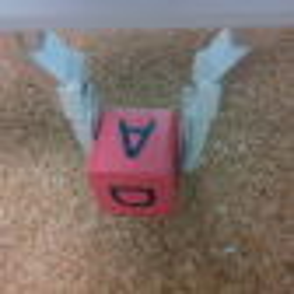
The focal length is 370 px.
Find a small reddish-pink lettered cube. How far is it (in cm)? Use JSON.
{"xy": [131, 169], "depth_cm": 15.1}
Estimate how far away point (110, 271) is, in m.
0.157
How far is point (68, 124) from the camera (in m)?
0.216
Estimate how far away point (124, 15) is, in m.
0.077
